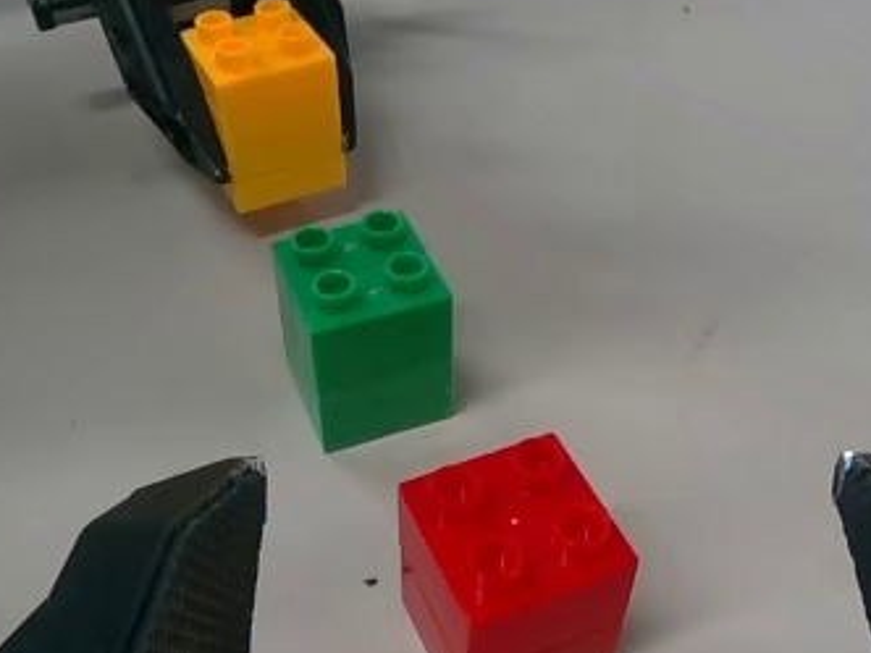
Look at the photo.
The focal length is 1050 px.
The real-world length of the yellow cube at pixel 266,64 comes to approximately 4.6 centimetres.
The width of the yellow cube at pixel 266,64 is 3.2 centimetres.
